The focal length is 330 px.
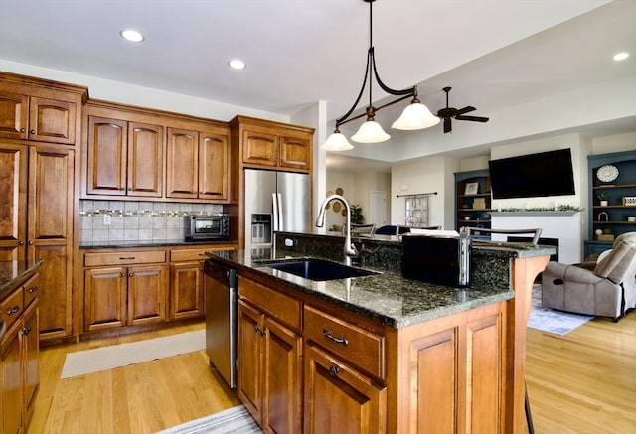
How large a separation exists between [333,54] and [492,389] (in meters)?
2.95

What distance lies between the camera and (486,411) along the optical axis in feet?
4.09

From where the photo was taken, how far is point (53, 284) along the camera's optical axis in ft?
9.70

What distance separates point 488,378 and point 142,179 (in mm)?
3647

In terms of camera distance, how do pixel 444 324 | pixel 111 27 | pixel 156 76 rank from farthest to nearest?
pixel 156 76
pixel 111 27
pixel 444 324

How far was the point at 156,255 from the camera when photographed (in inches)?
134

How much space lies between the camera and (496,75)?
4289 millimetres

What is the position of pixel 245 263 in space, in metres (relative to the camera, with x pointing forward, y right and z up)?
(1.96, -0.43, -0.28)

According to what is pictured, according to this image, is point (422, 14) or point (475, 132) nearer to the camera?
point (422, 14)

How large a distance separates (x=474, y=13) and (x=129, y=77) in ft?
11.5

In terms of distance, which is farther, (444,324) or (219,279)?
(219,279)

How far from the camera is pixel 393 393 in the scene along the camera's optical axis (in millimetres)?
950

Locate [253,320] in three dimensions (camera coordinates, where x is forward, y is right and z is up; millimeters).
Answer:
(1776, -349, -563)

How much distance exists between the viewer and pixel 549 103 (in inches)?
206

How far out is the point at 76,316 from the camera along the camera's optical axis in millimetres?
3051

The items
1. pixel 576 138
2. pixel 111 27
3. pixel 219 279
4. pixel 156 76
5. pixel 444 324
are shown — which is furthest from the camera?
pixel 576 138

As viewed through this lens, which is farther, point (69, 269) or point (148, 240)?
point (148, 240)

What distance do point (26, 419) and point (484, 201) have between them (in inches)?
313

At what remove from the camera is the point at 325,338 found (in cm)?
123

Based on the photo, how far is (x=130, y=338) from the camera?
10.7 feet

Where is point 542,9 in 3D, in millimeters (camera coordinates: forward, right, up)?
(2426, 1667, 1545)

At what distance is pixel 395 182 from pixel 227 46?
635cm

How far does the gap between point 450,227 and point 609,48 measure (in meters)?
4.54
